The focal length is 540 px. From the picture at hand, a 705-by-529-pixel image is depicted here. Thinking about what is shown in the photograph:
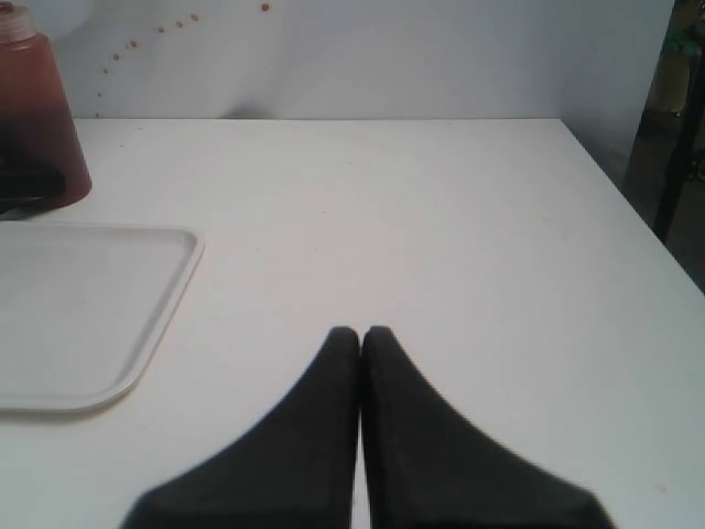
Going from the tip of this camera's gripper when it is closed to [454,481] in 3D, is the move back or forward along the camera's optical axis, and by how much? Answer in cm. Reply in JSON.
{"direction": "back", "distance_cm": 6.0}

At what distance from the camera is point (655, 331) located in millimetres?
386

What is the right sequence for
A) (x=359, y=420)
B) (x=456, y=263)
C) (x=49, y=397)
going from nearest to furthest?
(x=359, y=420), (x=49, y=397), (x=456, y=263)

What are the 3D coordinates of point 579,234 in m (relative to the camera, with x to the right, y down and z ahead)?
(0.205, -0.008, 0.490)

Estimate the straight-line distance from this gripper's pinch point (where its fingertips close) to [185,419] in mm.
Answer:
232

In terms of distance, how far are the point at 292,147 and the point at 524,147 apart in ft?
0.900

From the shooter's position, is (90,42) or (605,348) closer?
(605,348)

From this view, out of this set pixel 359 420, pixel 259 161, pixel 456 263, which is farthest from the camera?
pixel 259 161

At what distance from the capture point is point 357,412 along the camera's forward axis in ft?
0.332

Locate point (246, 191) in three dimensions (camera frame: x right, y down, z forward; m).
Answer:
(-0.106, -0.052, 0.548)

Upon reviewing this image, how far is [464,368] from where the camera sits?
0.353 metres

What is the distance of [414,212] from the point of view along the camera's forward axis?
517 mm

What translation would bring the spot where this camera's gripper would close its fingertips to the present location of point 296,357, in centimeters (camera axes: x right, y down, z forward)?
(-3.8, 4.2, 24.0)

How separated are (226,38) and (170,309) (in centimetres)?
39.1

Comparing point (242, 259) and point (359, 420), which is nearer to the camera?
point (359, 420)

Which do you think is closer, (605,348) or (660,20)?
(605,348)

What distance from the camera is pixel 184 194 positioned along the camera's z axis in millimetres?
541

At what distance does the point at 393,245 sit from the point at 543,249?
0.128 metres

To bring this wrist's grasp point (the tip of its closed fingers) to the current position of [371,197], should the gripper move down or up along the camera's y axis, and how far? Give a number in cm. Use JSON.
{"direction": "up", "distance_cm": 7.9}

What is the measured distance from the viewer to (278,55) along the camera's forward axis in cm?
66.5

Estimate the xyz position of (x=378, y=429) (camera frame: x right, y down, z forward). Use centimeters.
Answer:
(0.4, 2.7, 8.0)

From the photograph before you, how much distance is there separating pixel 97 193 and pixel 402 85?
0.380 m

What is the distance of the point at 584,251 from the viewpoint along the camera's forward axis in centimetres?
46.7

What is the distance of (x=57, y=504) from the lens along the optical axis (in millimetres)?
275

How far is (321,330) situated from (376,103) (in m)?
0.405

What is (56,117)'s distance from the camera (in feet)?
1.600

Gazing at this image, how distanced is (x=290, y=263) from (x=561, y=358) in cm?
21.6
